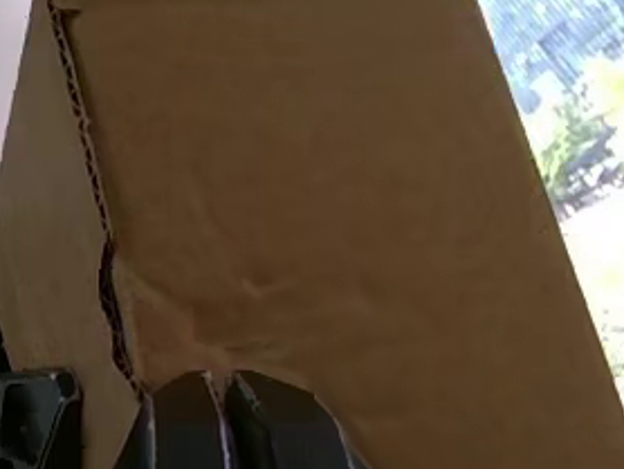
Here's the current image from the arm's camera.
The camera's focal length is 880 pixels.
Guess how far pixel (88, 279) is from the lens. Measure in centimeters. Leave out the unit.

11.6

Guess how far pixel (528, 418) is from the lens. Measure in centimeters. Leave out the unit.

12.3

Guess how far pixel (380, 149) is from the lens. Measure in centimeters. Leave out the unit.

12.6

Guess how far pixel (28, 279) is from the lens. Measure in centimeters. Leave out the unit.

15.5

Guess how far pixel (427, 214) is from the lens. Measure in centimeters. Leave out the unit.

12.6

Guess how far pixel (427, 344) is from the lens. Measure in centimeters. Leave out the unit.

12.0

